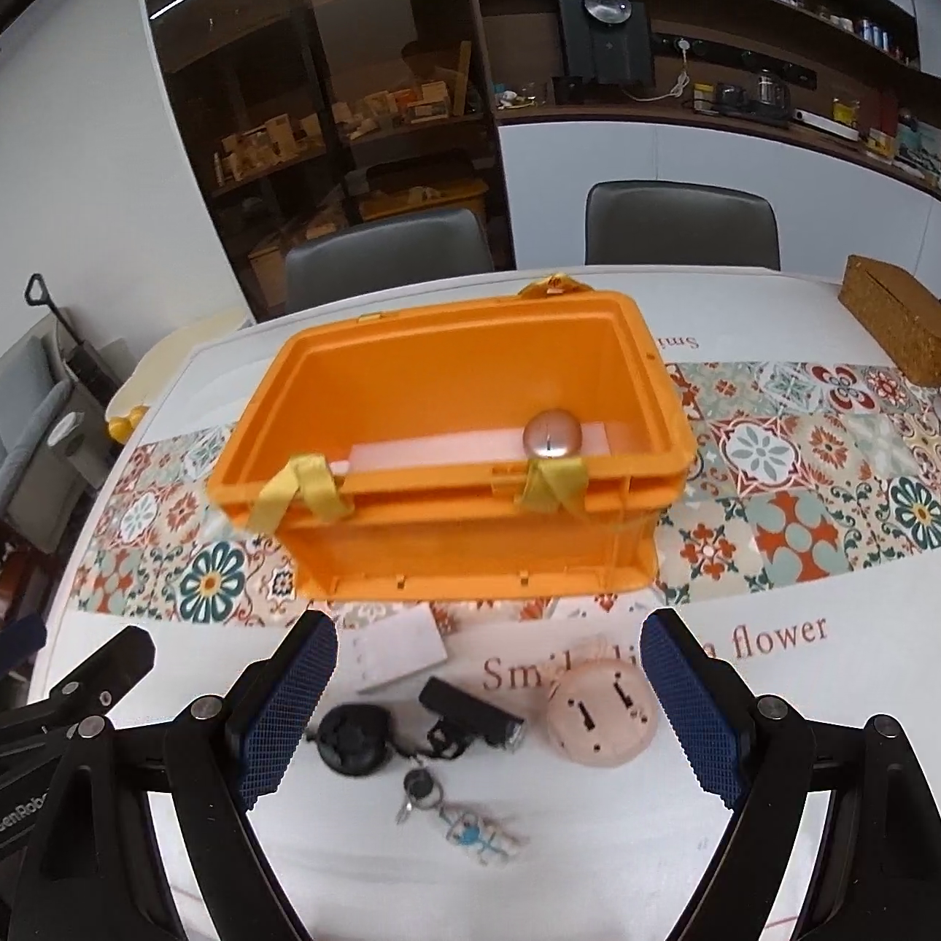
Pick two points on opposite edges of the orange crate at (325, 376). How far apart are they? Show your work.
Actual span: about 23.2 cm
Edges: (441, 305), (458, 598)
Span in pixels = sqrt((458 - 441)^2 + (598 - 305)^2) = 293 px
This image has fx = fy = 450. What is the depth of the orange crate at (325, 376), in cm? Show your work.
Distance from the camera = focal length * actual span / span in pixels = 450 * 23.2 / 293 = 35.6 cm
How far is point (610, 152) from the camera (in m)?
0.845
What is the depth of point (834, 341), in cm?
49.6
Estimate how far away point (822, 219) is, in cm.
88.5
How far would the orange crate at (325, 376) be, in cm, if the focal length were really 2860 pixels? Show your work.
Distance from the camera = focal length * actual span / span in pixels = 2860 * 23.2 / 293 = 226.5 cm
